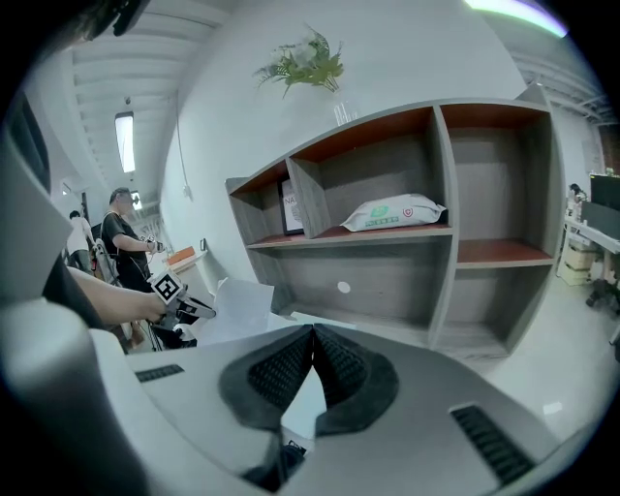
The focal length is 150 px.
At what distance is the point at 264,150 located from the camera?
490mm

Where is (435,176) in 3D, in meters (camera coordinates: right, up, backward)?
(0.274, 0.163, -0.248)

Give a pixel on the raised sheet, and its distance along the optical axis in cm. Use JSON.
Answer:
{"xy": [237, 301], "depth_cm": 42.6}

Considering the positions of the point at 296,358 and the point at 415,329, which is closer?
the point at 296,358

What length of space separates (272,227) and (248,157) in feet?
1.087

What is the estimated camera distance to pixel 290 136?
1.369 feet

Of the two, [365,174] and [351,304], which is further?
[351,304]

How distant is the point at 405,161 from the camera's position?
0.945 feet

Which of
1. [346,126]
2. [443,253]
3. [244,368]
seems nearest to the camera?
[244,368]

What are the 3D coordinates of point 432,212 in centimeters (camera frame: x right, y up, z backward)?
(22.2, 6.9, -22.1)

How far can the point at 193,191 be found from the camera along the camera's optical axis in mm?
1012

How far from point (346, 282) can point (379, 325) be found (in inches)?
7.57

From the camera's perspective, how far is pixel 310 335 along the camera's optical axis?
0.095 metres

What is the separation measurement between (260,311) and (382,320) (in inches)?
16.64

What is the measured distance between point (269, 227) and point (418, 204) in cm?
54.7

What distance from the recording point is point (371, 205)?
0.284 m

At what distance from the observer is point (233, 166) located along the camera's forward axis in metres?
0.618

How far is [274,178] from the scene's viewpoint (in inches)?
18.57

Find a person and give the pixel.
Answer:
[122,236]
